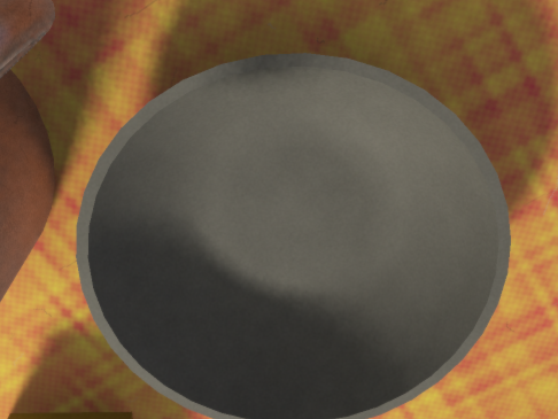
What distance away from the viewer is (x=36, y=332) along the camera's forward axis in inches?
9.11

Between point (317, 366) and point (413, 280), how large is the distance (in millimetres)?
38

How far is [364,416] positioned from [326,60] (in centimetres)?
10.2

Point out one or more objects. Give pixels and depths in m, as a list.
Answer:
- bowl (293,242): 0.213 m

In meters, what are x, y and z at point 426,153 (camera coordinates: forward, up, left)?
(0.190, 0.014, -0.038)

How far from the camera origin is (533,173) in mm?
208

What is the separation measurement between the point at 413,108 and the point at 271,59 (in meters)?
0.037

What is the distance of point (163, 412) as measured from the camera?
0.246m

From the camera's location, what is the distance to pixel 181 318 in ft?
0.698

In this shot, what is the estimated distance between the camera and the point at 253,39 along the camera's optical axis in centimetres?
19.1

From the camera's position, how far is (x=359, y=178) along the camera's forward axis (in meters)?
0.204

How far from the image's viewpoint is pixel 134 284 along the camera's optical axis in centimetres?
20.3

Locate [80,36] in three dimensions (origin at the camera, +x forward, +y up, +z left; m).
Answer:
(0.190, 0.045, 0.051)

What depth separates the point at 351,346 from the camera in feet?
0.714
